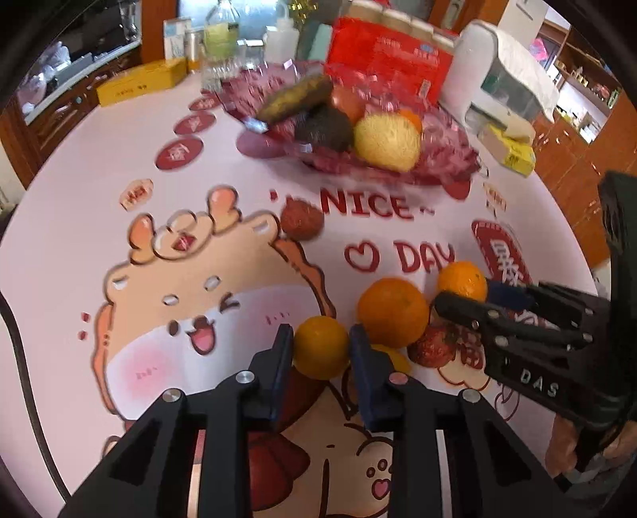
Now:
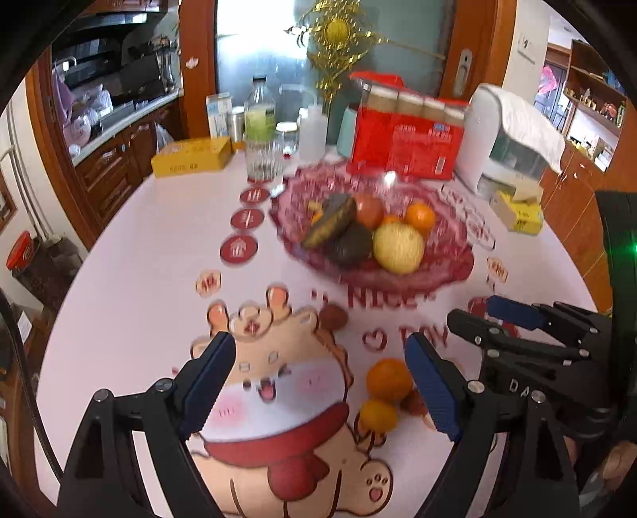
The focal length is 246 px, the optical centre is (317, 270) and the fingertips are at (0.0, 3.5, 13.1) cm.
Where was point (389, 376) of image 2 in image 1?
[393, 305]
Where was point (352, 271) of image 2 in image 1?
[327, 158]
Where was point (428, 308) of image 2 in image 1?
[427, 222]
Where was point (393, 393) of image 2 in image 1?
[397, 334]
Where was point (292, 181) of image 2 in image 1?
[251, 73]
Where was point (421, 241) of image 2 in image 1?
[417, 135]
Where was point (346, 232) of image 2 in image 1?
[319, 113]
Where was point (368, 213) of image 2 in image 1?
[346, 104]
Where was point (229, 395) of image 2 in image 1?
[149, 348]
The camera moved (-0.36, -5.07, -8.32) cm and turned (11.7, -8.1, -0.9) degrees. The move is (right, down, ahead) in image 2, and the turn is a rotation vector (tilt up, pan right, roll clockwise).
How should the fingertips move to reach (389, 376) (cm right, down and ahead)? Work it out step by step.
In image 1: (393, 305)
Lens distortion: too large to triangulate
Depth ≈ 20.4 cm
Right of the camera ≈ 6.7 cm
Down from the camera ≈ 9.8 cm
From the fingertips = (right, down, depth) - fingertips = (6.7, 9.8, 20.4) - (0.0, 3.5, 13.1) = (6.7, 6.3, 7.3) cm
Would the fingertips close on that exact spot? no
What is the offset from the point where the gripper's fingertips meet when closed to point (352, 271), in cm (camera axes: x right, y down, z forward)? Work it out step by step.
In image 1: (327, 158)
Lens distortion: too large to triangulate
Depth ≈ 27.9 cm
Right of the camera = (x - centre x) * depth / focal length = (352 - 317) * 27.9 / 246 = 4.0 cm
Down from the camera = (y - centre y) * depth / focal length = (271 - 270) * 27.9 / 246 = 0.1 cm
From the fingertips = (right, down, depth) - fingertips = (4.0, 0.1, 27.9) - (0.0, 3.5, 13.1) = (4.0, -3.4, 14.8) cm
Would the fingertips close on that exact spot? no
